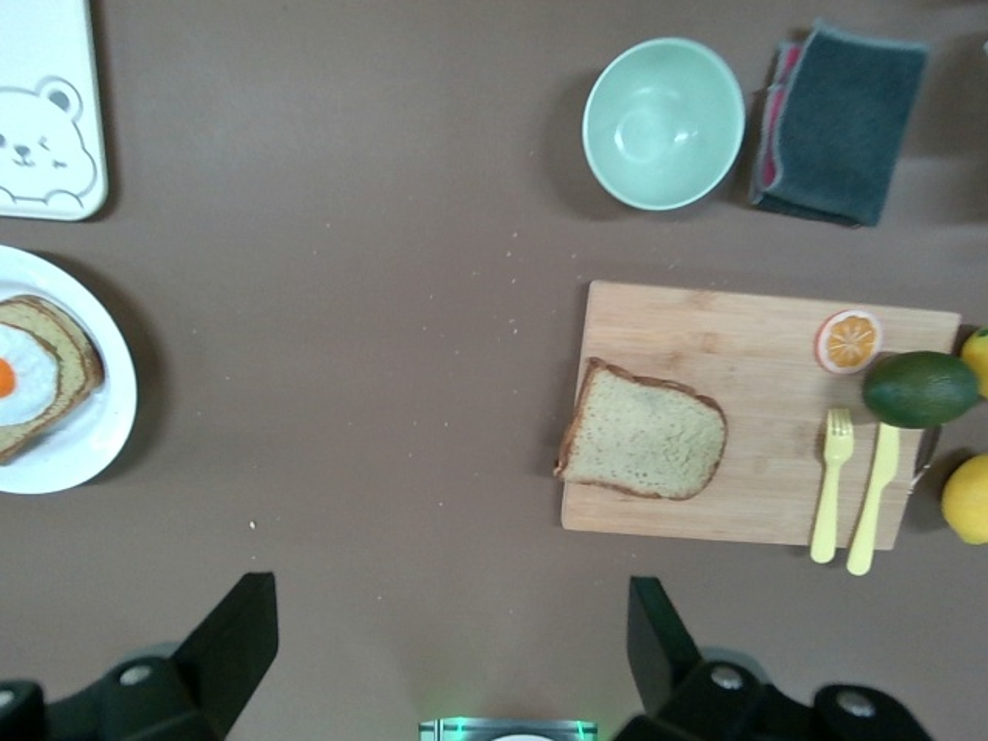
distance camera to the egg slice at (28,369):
48.6 cm
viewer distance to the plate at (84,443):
54.0 cm
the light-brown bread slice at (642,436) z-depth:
53.3 cm
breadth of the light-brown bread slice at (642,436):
13.8 cm
